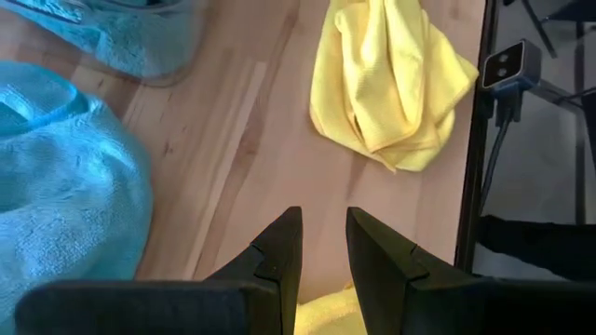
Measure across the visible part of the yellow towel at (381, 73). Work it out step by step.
Real size ≈ 14.1 cm
Edge pixels: (320, 45), (453, 107)
Size in pixels = √((453 − 320)² + (107 − 45)²) = 147 px
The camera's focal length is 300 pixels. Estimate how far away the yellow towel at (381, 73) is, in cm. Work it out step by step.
Depth = focal length × real size ÷ size in pixels = 300 × 14.1 ÷ 147 = 28.8 cm
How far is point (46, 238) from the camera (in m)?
0.17
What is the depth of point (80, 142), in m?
0.19
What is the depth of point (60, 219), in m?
0.17
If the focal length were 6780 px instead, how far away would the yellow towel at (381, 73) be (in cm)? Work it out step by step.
Depth = focal length × real size ÷ size in pixels = 6780 × 14.1 ÷ 147 = 650.3 cm
